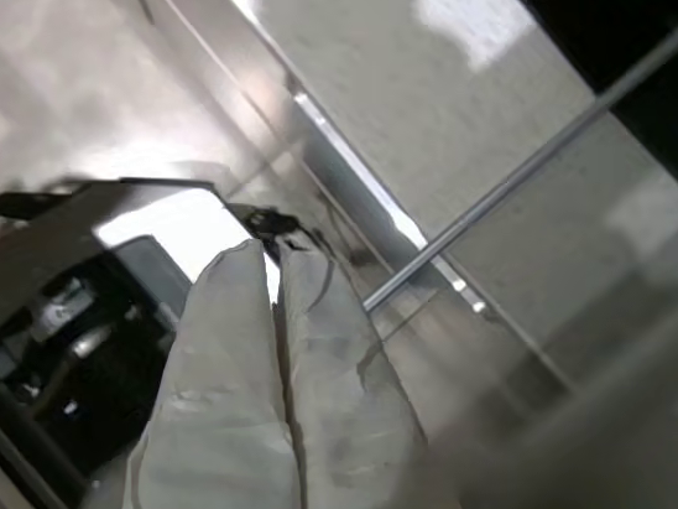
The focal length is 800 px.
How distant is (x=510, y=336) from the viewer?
1.250ft

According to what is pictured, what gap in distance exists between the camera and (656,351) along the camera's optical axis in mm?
382

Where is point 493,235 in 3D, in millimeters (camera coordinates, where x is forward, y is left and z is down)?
(378, -67, -8)

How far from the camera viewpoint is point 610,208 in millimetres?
379

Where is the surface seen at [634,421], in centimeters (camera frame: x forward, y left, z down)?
(38.3, -13.0, 7.6)

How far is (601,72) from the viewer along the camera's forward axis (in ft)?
1.24

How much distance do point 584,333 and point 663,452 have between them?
0.07 meters

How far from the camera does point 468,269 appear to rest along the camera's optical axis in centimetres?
37.9

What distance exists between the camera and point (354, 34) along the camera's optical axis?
0.38 metres

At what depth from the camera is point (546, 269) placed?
0.38 metres

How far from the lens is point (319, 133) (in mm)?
376

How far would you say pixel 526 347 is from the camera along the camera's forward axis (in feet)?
1.25

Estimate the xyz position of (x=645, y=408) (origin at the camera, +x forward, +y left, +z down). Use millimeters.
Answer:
(383, -135, 70)
